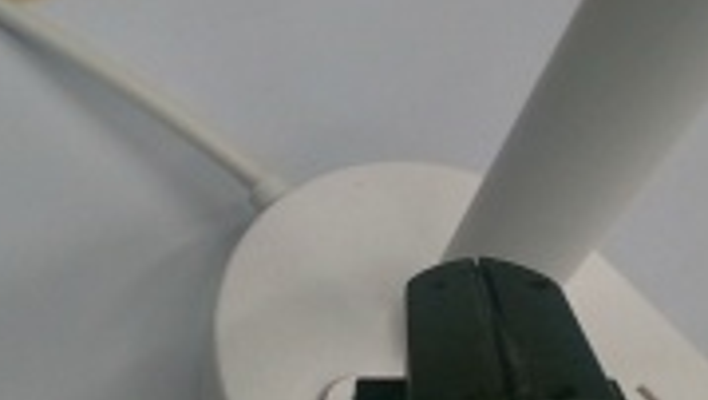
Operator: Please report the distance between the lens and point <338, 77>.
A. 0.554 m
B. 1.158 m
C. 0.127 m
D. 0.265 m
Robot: D. 0.265 m
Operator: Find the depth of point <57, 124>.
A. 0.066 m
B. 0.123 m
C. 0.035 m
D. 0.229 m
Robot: D. 0.229 m
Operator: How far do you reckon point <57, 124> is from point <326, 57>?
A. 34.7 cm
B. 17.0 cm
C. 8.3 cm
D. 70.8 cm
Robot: C. 8.3 cm
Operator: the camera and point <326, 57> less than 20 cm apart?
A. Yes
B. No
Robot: B. No
